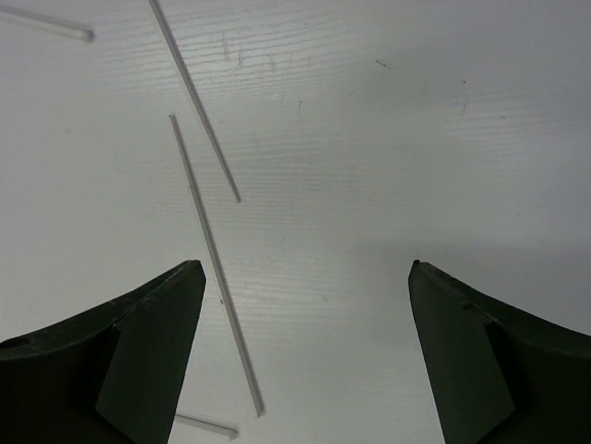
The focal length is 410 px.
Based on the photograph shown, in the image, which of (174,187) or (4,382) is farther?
(174,187)

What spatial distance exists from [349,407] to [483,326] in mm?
235

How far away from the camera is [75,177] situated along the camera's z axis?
311 millimetres

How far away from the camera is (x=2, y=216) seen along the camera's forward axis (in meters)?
0.343

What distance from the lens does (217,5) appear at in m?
0.247

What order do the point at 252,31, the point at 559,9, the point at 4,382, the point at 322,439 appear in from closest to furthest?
the point at 4,382
the point at 559,9
the point at 252,31
the point at 322,439

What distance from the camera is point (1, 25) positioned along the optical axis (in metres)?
0.296

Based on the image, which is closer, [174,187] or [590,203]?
[590,203]

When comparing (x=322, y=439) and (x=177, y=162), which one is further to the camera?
(x=322, y=439)

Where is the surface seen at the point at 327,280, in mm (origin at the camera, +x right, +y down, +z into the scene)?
(21, 39, 271)

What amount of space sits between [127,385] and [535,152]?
22.3 centimetres

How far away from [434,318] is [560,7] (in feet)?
0.600

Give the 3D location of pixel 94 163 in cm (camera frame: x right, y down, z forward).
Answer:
(-15.0, -4.4, 30.2)

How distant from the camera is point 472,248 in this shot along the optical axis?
239mm

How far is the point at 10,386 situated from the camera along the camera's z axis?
56 millimetres

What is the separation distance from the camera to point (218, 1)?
246 millimetres

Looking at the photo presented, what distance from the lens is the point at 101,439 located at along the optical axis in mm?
80

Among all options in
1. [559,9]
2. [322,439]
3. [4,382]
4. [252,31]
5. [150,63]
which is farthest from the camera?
[322,439]

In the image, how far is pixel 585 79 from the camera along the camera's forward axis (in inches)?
7.93

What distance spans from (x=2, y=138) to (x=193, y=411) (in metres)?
0.268

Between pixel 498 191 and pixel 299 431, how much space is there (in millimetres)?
225

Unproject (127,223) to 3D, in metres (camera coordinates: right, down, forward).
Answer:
(-0.127, 0.001, 0.307)

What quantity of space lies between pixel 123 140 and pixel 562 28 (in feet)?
0.915
